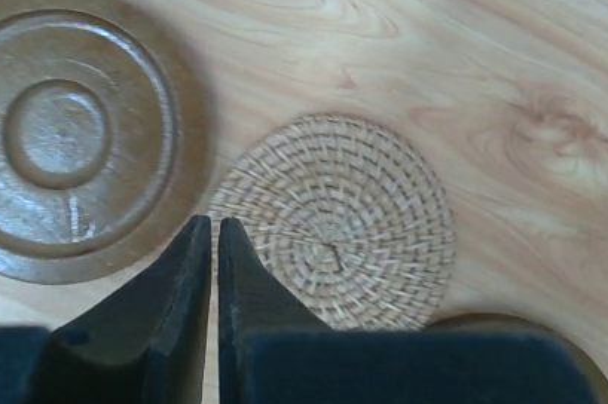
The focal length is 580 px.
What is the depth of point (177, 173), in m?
0.215
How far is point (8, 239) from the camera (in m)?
0.212
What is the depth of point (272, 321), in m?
0.082
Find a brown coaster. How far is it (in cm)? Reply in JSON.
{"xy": [57, 137], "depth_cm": 21.4}
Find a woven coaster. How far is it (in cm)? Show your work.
Location: (344, 213)
Opposite edges: (267, 138), (439, 302)
Apparent size = √((439 − 267)² + (302 − 138)²) = 238 px
True size ≈ 9.3 cm
Depth = focal length × true size / apparent size = 580 × 9.3 / 238 = 22.7 cm
